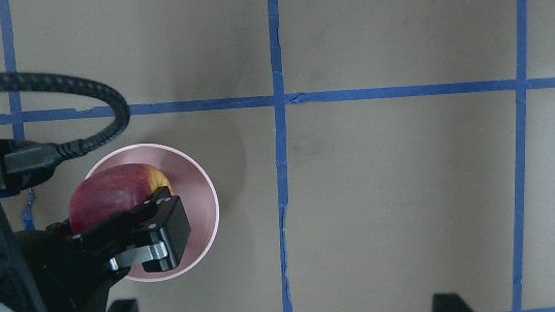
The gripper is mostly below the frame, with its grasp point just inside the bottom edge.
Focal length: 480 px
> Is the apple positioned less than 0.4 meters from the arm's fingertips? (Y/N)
Y
